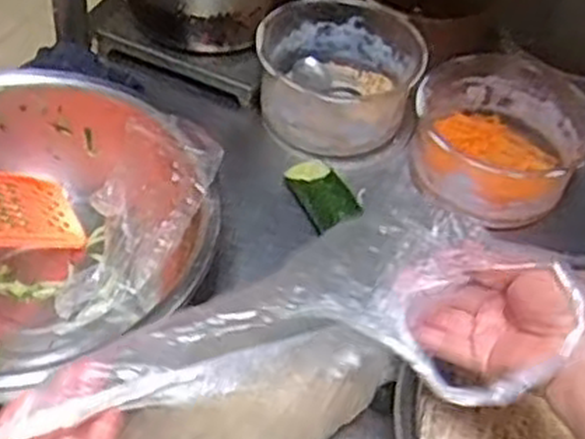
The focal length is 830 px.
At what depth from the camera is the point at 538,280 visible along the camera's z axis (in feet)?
1.67

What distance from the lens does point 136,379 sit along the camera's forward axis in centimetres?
46.9

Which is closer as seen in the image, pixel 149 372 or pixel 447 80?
pixel 149 372

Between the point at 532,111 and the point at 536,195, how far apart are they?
0.481 feet

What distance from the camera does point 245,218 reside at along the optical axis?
85.4 centimetres

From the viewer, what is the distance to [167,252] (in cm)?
70.4

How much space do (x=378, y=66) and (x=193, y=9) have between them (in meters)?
0.22

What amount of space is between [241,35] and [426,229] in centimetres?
47.0

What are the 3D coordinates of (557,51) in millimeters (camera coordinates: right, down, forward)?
(361, -230, 1170)

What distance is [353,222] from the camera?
1.767ft

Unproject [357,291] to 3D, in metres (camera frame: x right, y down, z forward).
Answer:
(0.039, 0.043, 0.500)

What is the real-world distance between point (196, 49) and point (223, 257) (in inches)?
11.20

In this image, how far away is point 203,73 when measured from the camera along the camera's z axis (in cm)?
96.2

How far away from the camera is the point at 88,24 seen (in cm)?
97.4

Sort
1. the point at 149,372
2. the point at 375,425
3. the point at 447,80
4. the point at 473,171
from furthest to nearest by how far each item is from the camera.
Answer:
the point at 447,80
the point at 473,171
the point at 375,425
the point at 149,372

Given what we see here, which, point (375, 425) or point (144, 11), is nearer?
point (375, 425)

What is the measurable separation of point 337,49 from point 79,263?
1.314ft

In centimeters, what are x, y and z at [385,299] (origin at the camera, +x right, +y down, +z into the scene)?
(5.5, 4.8, 50.1)

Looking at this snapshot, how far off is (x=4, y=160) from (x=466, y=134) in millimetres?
505

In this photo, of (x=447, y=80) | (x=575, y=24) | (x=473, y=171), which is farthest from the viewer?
(x=575, y=24)

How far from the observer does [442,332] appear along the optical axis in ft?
1.79

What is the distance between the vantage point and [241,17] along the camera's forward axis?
912 millimetres
